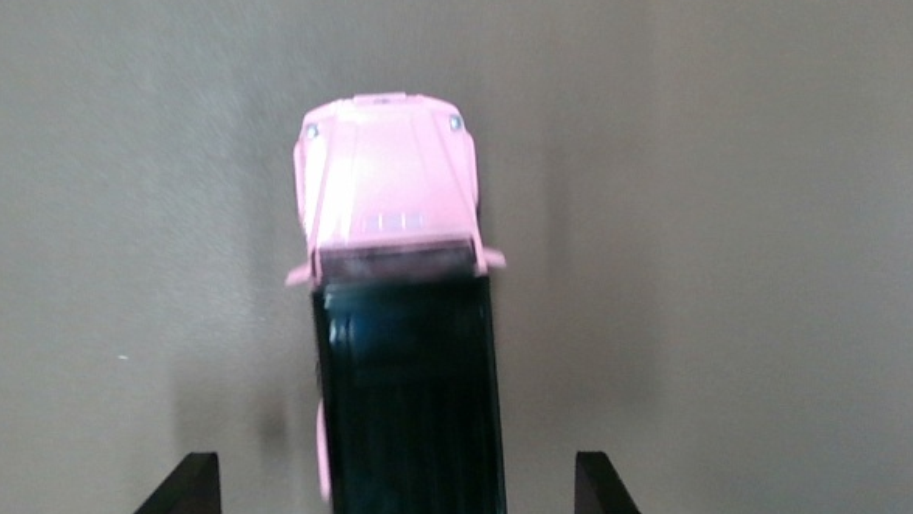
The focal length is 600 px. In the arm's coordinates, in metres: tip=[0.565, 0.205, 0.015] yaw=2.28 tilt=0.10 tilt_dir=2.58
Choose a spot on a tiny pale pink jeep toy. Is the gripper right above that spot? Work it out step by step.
Tiny pale pink jeep toy: at (398, 263)
Where the gripper would land: (398, 462)
Error right in the picture ≈ 0.001 m
Error up in the picture ≈ 0.056 m
Picture right, in the arm's axes = (cos(yaw), sin(yaw)) = (cos(2.28), sin(2.28)) = (-0.651, 0.759)
Picture up, in the arm's axes = (-sin(yaw), cos(yaw)) = (-0.759, -0.651)
Move = error right × picture right + error up × picture up = 0.001 × (-0.651, 0.759) + 0.056 × (-0.759, -0.651) = (-0.043, -0.036) m
Goal = tip + move = (0.565, 0.205) + (-0.043, -0.036) = (0.522, 0.169) m
Length of the move = √((-0.043)² + (-0.036)²) = 0.056 m
Lined up (within 0.02 m)? 0.056 ≥ 0.02, so no
